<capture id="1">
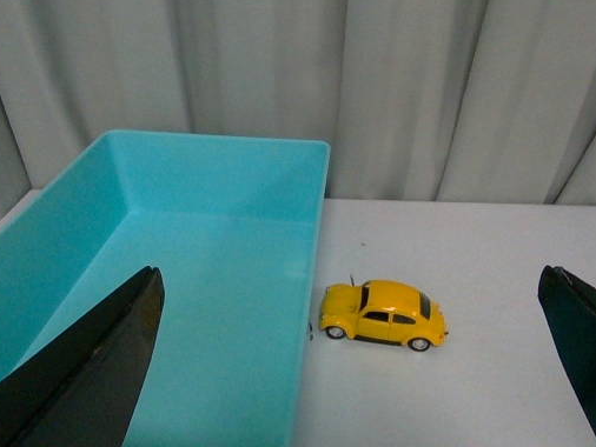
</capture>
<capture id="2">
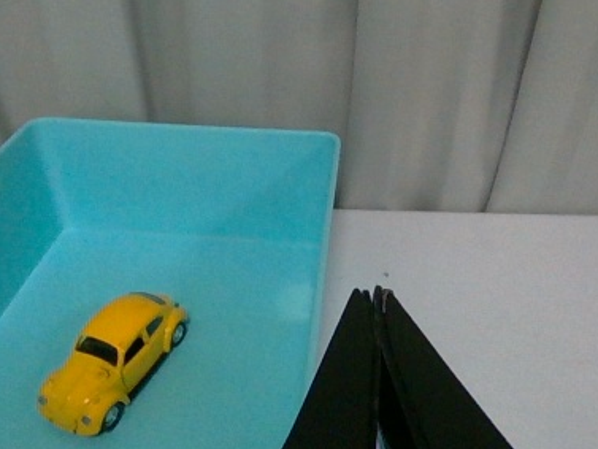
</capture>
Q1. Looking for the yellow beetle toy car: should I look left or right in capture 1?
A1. right

